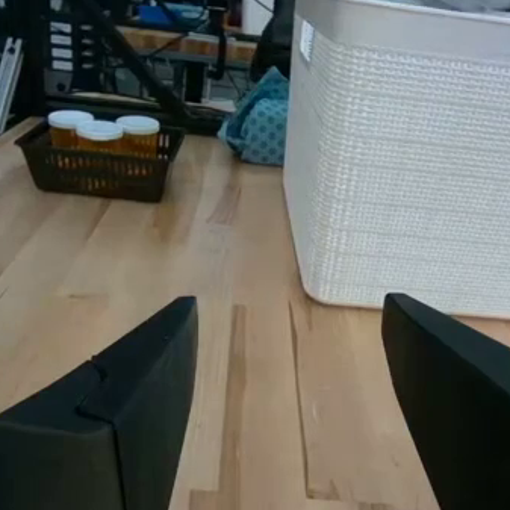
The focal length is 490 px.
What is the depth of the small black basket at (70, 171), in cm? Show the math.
Physical size ≈ 14.0 cm
Opposite edges: (25, 158), (169, 165)
Size in the image = sqrt((169 - 25)^2 + (165 - 158)^2) = 144 px
Depth = focal length * physical size / size in the image = 490 * 14.0 / 144 = 47.6 cm
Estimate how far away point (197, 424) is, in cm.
28.0
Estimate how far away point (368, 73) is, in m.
0.287
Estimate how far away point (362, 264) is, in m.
0.365
